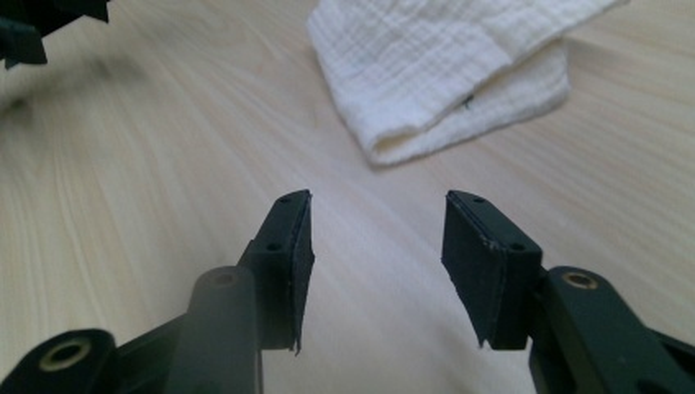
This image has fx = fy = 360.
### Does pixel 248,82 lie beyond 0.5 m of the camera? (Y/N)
N

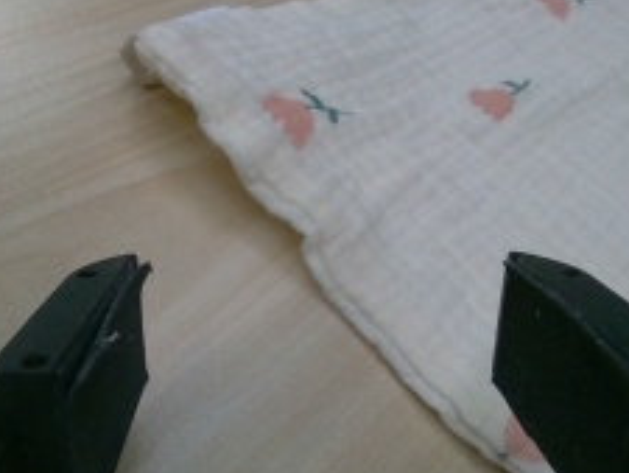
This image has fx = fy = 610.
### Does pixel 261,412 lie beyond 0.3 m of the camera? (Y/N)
N

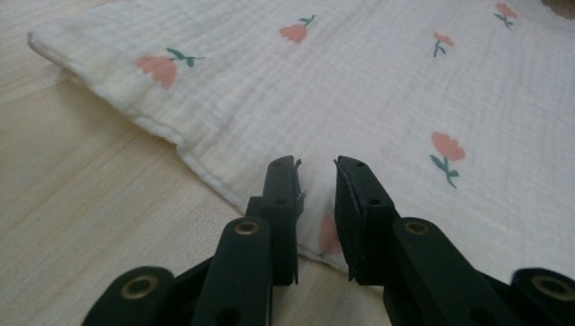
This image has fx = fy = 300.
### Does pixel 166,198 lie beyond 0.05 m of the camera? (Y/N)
Y

